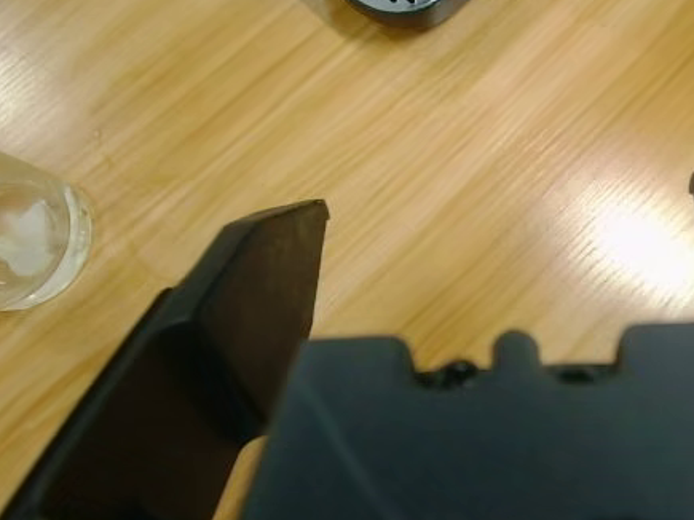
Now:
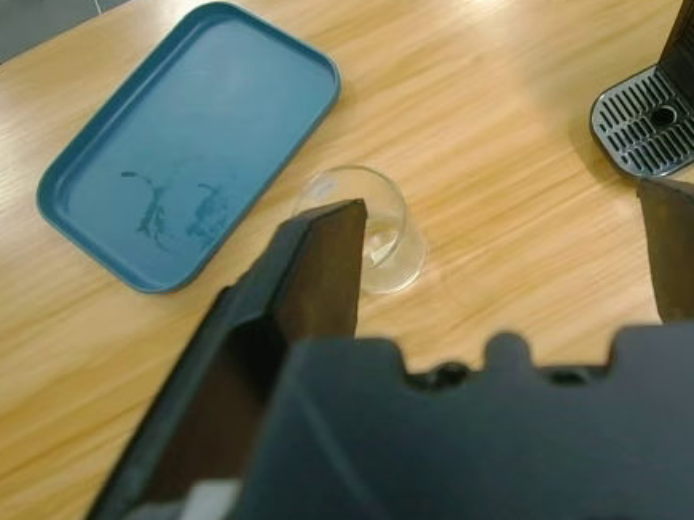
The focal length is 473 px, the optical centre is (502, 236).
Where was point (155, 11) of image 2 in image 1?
out of view
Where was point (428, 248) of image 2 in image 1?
[92, 211]
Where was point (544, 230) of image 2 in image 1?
[283, 132]
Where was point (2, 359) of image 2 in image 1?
out of view
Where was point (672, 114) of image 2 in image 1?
out of view
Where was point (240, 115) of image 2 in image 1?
out of view
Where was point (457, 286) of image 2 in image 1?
[160, 256]
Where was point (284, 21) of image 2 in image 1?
out of view
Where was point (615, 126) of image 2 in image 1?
out of view
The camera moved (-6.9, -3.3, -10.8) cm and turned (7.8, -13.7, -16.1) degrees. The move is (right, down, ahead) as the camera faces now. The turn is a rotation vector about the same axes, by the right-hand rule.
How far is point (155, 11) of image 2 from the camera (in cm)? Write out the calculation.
Match in image 1: out of view, so can't triangulate
Estimated depth ≈ 44.1 cm
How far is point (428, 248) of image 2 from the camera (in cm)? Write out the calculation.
Match in image 1: (92, 211)
Lens distortion: small
With the camera's turn undone = (92, 211) rotated by (-7.8, 13.7, 16.1) degrees = (271, 193)
Disparity in x = 271 - 428 = -157 px
Pixels from centre = 271 - 502 = -231 px
Depth = (focal length × move right - pixels from centre × move ahead) / disparity = (473 × (-6.9) - (-231) × (-10.8)) / (-157) = (-3263.7 - 2494.8) / (-157) = -5758.5 / (-157) = 36.7 cm
